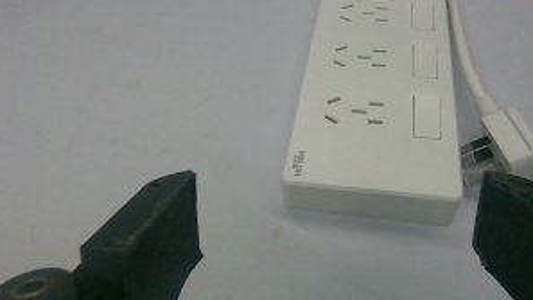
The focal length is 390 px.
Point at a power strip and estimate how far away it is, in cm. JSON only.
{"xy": [374, 157], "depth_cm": 19.3}
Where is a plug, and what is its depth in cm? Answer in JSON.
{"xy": [508, 151], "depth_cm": 18.3}
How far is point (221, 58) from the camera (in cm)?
28.0
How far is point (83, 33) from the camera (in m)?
0.306
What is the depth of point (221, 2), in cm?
32.0
